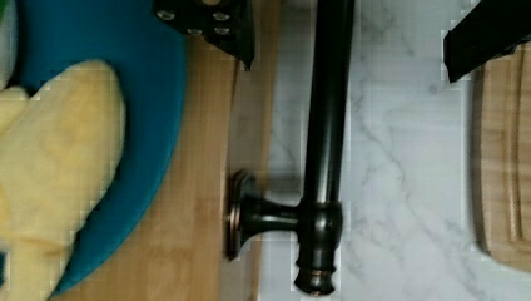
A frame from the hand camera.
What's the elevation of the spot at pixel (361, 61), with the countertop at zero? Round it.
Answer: 0 centimeters
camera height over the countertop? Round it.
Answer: 31 centimeters
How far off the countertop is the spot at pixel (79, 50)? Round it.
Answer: 14 centimeters
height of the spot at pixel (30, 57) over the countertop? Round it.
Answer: 15 centimeters
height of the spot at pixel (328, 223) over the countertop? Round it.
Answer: 9 centimeters
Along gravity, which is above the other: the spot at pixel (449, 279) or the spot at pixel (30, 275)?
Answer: the spot at pixel (30, 275)
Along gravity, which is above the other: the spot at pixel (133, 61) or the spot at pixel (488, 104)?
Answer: the spot at pixel (133, 61)
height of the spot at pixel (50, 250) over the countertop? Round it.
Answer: 17 centimeters
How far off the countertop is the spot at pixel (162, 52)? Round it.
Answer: 15 centimeters
